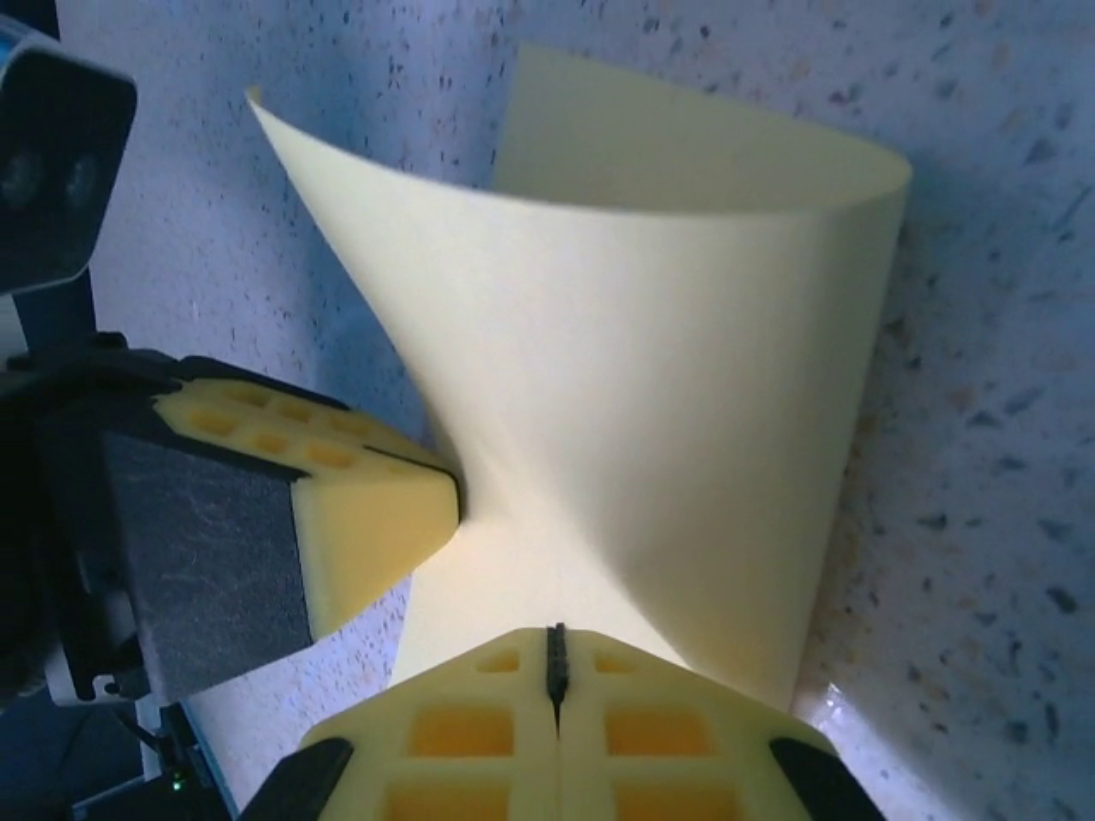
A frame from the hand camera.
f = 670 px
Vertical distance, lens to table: 0.08 m
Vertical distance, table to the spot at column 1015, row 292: 0.00 m
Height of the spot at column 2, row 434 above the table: 0.08 m
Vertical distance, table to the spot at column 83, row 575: 0.07 m
